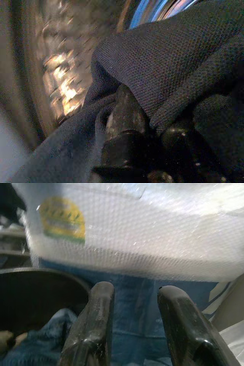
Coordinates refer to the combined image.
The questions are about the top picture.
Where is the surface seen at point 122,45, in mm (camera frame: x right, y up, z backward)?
(1, 20, -67)

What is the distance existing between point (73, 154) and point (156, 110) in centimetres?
6.3

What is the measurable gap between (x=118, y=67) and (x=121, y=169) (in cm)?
4.1

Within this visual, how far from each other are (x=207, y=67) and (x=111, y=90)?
58 millimetres

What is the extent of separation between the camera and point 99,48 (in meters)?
0.083

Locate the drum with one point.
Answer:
[61, 84]

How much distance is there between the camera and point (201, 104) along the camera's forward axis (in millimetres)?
57

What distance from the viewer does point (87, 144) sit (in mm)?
92

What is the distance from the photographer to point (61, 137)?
0.089 metres

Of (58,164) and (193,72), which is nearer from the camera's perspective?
(193,72)

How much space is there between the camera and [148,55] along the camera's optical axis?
0.059 m

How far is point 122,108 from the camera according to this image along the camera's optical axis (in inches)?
2.39

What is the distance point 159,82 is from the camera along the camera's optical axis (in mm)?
55

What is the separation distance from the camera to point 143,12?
17.70 inches

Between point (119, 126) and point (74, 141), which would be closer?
point (119, 126)

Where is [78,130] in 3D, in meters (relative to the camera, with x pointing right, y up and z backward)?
(-0.024, -0.023, -0.088)

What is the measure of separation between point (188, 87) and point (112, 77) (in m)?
0.045

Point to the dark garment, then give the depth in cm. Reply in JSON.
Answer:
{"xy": [163, 65], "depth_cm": 5.5}
